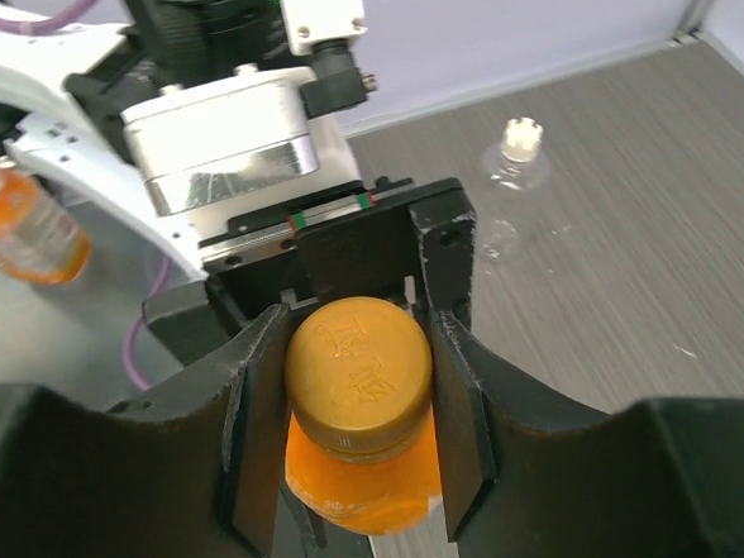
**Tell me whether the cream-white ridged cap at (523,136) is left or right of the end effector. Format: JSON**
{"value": "right"}

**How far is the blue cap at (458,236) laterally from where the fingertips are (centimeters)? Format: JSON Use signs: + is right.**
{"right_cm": null}

